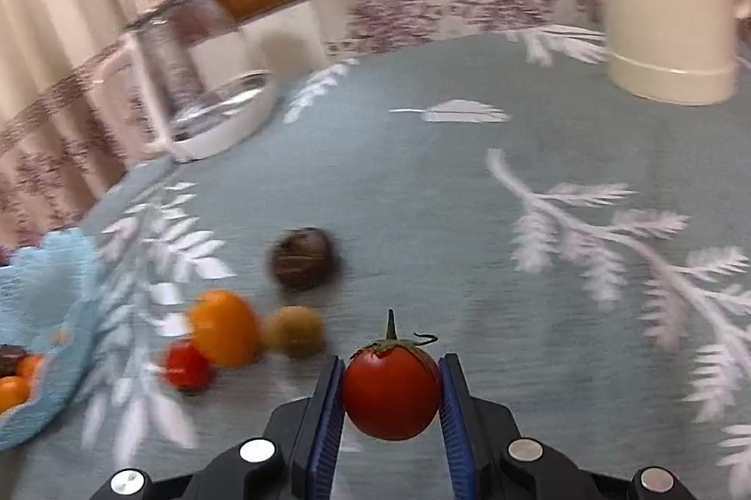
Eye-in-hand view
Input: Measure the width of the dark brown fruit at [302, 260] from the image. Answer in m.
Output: 0.037
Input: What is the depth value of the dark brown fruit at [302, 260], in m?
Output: 0.231
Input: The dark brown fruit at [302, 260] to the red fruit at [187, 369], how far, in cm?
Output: 8.4
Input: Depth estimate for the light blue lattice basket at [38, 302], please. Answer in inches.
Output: 11.8
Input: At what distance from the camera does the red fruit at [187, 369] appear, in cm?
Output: 19.9
